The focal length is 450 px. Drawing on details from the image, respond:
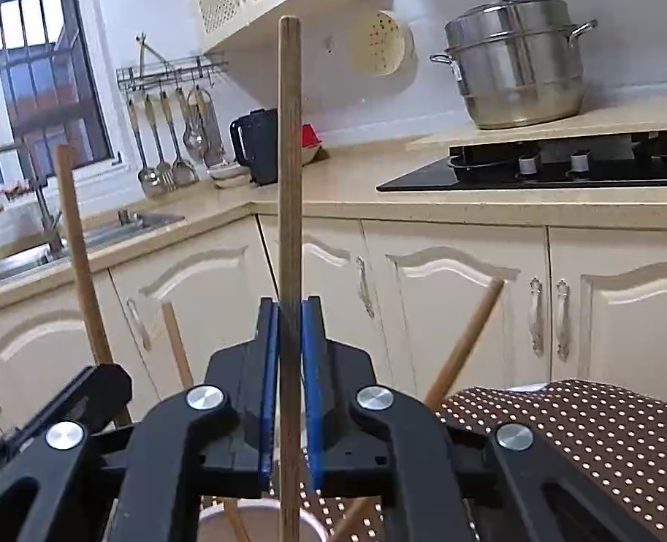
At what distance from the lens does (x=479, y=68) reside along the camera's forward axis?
2.574 feet

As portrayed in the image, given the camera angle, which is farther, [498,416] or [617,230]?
[617,230]

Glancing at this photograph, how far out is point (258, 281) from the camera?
124.3 centimetres

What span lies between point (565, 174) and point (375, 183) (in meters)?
0.459

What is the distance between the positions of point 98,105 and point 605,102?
5.464ft

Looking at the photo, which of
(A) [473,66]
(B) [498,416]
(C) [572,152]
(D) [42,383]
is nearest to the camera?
(B) [498,416]

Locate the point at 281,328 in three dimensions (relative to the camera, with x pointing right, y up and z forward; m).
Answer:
(-0.013, -0.015, 0.117)

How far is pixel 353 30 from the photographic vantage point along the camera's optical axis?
1378 mm

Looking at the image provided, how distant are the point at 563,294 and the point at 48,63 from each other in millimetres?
1771

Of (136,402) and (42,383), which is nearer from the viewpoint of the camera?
(42,383)

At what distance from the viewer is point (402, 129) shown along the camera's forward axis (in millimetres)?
1439

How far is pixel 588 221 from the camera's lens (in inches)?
21.80

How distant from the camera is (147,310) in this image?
1047 mm

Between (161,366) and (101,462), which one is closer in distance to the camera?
(101,462)

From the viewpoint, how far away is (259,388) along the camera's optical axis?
0.084 meters

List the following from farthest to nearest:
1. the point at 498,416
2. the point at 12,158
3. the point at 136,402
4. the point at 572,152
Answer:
the point at 12,158 > the point at 136,402 > the point at 572,152 > the point at 498,416

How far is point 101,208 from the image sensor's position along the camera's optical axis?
145.1cm

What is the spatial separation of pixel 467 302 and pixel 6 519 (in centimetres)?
79.2

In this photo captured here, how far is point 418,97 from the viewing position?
134.1cm

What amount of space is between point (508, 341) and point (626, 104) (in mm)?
551

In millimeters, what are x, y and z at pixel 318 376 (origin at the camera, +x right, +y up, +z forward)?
(-3, -21, 89)

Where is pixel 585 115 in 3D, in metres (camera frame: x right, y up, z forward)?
(0.496, 0.276, 0.739)

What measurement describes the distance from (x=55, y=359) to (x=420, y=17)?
1373 millimetres
